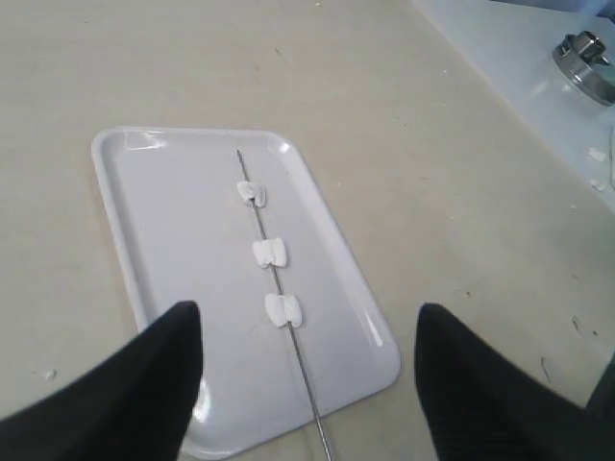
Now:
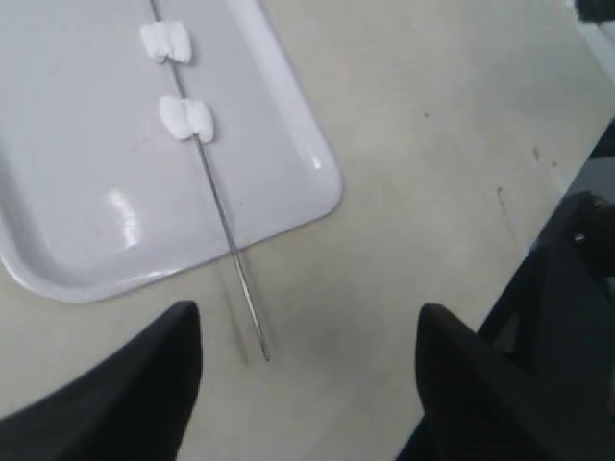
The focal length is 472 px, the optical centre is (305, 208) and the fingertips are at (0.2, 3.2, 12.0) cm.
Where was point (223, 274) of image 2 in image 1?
[309, 438]
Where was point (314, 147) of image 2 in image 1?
[377, 327]
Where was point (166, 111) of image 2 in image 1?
[269, 305]
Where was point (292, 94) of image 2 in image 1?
[358, 285]
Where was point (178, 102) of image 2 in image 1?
[277, 297]
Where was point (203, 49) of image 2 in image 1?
[293, 254]
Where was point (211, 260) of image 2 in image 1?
[300, 426]
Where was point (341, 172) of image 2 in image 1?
[399, 348]
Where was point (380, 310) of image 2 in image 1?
out of view
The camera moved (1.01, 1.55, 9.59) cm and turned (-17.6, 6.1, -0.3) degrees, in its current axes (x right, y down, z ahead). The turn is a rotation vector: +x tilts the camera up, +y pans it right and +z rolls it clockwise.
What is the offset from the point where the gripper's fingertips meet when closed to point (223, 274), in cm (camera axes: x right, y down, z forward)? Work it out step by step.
In image 1: (309, 438)
Lens distortion: small
Corrected for the turn = (309, 438) rotated by (17.6, -6.1, 0.3) degrees = (259, 278)
Disparity in x = 259 - 223 = 36 px
Pixels from centre = 259 - 305 = -46 px
Depth = (focal length * move right - pixels from centre * move ahead) / disparity = (472 * 1.01 - (-46) * 9.59) / 36 = (476.72 - (-441.14)) / 36 = 917.86 / 36 = 25.5 cm
Right of the camera = (x - centre x) * depth / focal length = (223 - 305) * 25.5 / 472 = -4.4 cm
Down from the camera = (y - centre y) * depth / focal length = (274 - 208) * 25.5 / 472 = 3.6 cm
From the fingertips = (right, down, depth) - fingertips = (-4.4, 3.6, 25.5) - (0.2, 3.2, 12.0) = (-4.6, 0.4, 13.5) cm
If I closed now, would that point be between the fingertips? no
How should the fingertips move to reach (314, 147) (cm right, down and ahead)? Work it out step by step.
In image 1: (377, 327)
Lens distortion: small
Corrected for the turn = (377, 327) rotated by (17.6, -6.1, 0.3) degrees = (324, 179)
Disparity in y = 179 - 147 = 32 px
Pixels from centre = 179 - 208 = -29 px
Depth = (focal length * move down - pixels from centre * move ahead) / disparity = (472 * 1.55 - (-29) * 9.59) / 32 = (731.6 - (-278.11)) / 32 = 1009.71 / 32 = 31.6 cm
Right of the camera = (x - centre x) * depth / focal length = (314 - 305) * 31.6 / 472 = 0.6 cm
Down from the camera = (y - centre y) * depth / focal length = (147 - 208) * 31.6 / 472 = -4.1 cm
From the fingertips = (right, down, depth) - fingertips = (0.6, -4.1, 31.6) - (0.2, 3.2, 12.0) = (0.4, -7.3, 19.6) cm
If I closed now, would that point be between the fingertips? no
